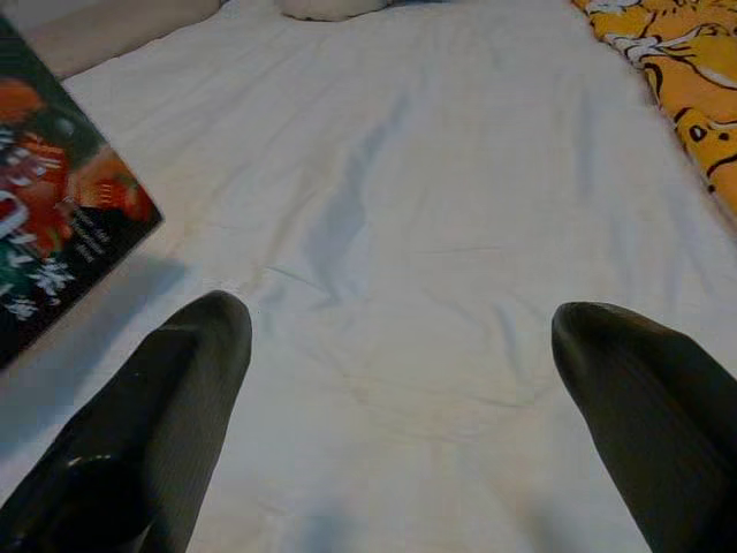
The spot at column 410, row 528 and the spot at column 396, row 336: distance?
(a) 144 mm (b) 92 mm (c) 58 mm

b

Which of the two, the spot at column 540, row 302 or the spot at column 553, row 181, is further from the camera?
(a) the spot at column 540, row 302 (b) the spot at column 553, row 181

b

What's the camera-distance offset of the spot at column 594, row 273 beyond the spot at column 410, row 528?
(a) 96 mm (b) 178 mm

a

Looking at this photo, is the spot at column 692, row 128 farther from the camera than the spot at column 68, row 163?
(a) Yes (b) No

a

Can you tell how far the spot at column 396, row 336 is from the camera?
(a) 145 mm (b) 647 mm (c) 393 mm (d) 238 mm

d

